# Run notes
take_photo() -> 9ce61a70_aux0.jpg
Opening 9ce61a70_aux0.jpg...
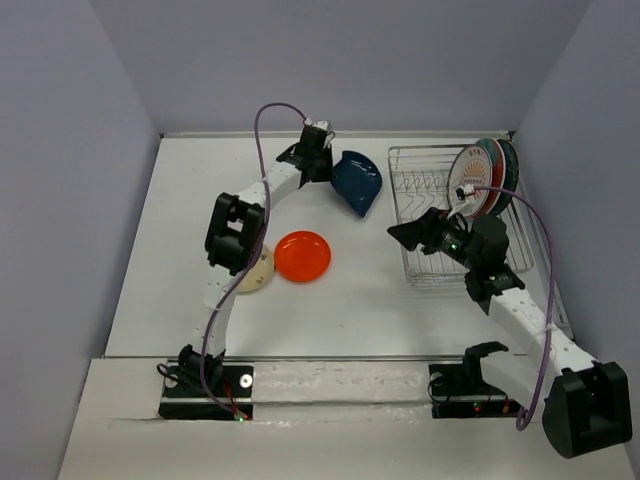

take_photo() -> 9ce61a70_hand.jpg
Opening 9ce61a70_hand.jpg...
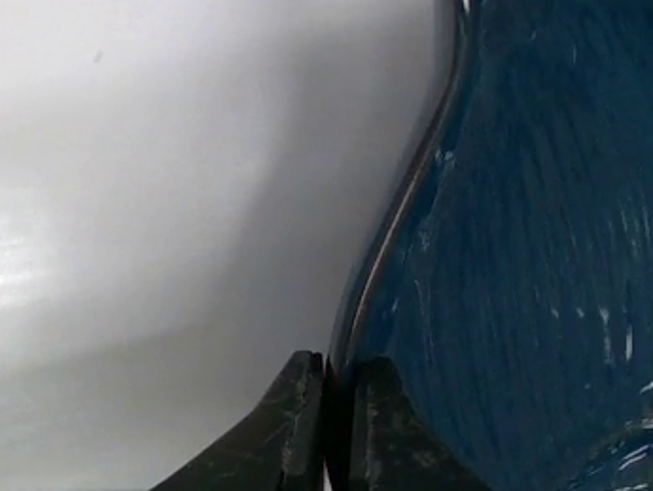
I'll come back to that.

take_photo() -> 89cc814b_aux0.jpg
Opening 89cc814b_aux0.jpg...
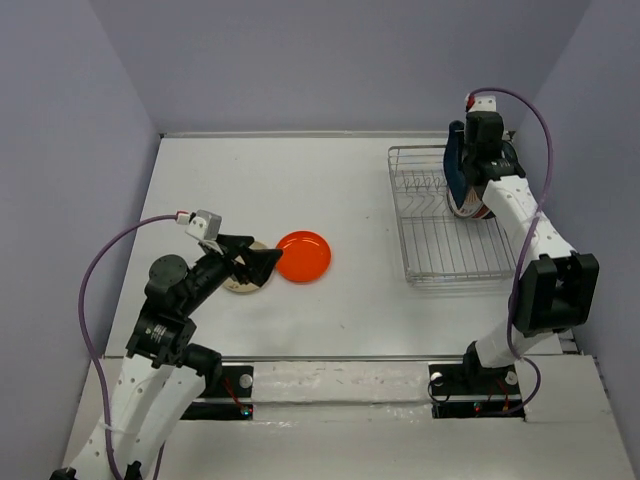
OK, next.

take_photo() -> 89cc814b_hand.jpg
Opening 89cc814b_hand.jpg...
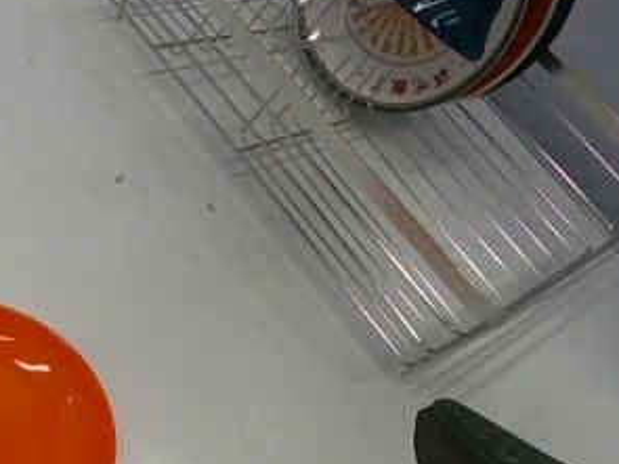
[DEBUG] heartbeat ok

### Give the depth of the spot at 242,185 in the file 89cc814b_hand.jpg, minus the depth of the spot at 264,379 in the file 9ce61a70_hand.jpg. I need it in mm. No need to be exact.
423 mm

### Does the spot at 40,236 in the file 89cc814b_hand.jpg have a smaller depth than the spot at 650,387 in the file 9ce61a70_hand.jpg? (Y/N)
N

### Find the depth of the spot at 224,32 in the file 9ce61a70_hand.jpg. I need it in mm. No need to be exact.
Approximately 173 mm

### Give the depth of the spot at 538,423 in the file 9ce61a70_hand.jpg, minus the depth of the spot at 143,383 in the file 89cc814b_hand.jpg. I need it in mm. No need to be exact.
-290 mm

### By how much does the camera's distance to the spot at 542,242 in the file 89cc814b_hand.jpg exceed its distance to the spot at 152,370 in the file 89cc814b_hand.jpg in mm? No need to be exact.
Approximately 286 mm

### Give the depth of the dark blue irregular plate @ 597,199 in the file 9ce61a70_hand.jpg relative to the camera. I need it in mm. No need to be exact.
Approximately 167 mm

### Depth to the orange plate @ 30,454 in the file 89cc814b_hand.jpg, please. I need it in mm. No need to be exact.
Approximately 387 mm

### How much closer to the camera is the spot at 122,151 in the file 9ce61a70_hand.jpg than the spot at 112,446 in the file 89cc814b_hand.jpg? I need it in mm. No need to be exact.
237 mm

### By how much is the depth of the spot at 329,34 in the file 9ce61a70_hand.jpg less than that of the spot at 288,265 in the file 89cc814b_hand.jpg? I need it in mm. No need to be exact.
393 mm

